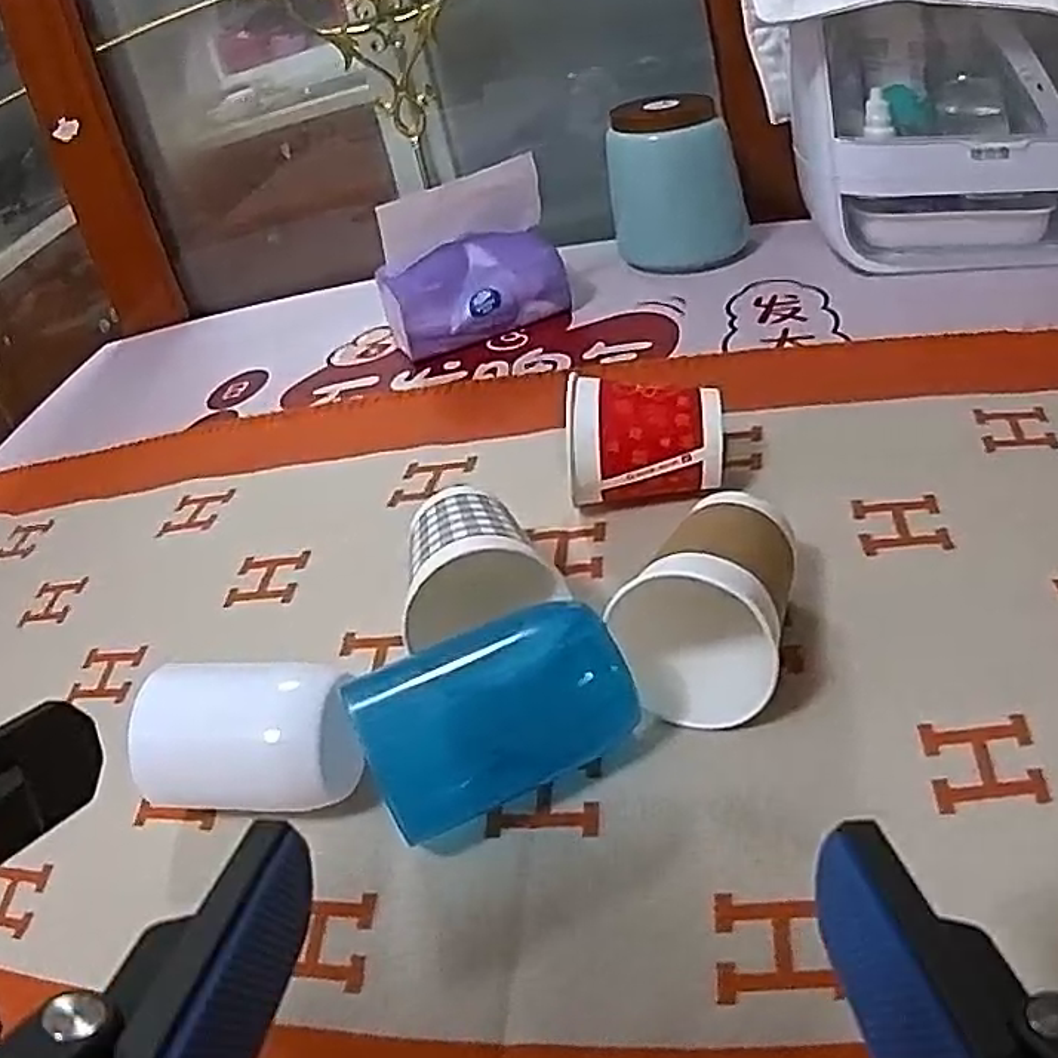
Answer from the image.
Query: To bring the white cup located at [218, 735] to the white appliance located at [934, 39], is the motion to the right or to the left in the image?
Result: right
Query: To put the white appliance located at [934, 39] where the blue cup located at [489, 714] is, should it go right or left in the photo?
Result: left
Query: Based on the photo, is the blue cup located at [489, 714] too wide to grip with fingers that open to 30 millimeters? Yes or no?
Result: Yes
